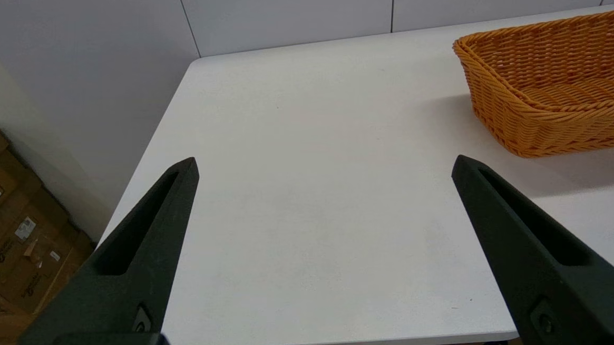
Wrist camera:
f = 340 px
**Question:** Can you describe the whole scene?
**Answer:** A white tabletop stands against a light grey wall or partition, with a brown woven basket near its far right corner. Two dark gripper fingers reach in from the lower left and right. On the left, beyond the table's edge, some brown cardboard can be seen lower down.

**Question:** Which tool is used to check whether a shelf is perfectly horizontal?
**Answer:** A spirit level

**Question:** Depth of the spot at pixel <206, 307> from the viewer (millimetres)?
**Answer:** About 303 mm.

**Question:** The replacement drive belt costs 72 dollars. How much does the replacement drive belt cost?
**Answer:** The replacement drive belt costs 72 dollars.

**Question:** Of the two, the orange-tan basket seen at <553, 87> and the boxes seen at <0, 235>, which one is farther back?
**Answer:** It would be the boxes.

**Question:** What margin of depth does the spot at pixel <314, 147> have over the spot at pixel <132, 235> (millimetres)?
**Answer:** Around 369 mm, I think.

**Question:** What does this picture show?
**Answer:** It shows a mostly bare white table with a brown woven basket on it, seen between two dark gripper fingers.

**Question:** Let me check the distance from the orange-tan basket seen at <553, 87> to the boxes seen at <0, 235>. In millimetres, please.
**Answer:** Looks like 1220 mm.

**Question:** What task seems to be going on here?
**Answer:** No clear task can be made out, as the gripper is open and holding nothing.

